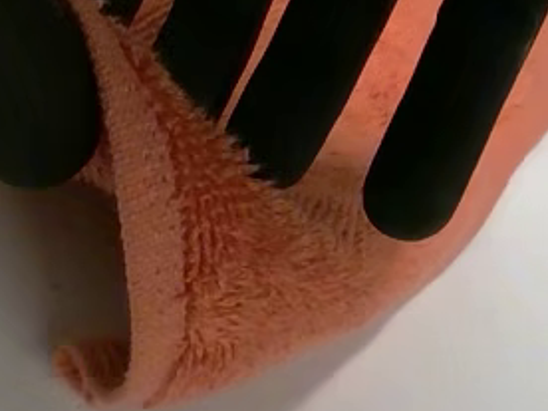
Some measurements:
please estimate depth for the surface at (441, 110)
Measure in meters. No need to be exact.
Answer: roughly 0.13 m
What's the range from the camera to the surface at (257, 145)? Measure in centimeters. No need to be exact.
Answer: roughly 14 cm
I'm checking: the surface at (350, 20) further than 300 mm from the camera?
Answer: nope
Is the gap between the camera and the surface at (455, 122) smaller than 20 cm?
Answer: yep
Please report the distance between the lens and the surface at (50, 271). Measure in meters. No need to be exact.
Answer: roughly 0.14 m
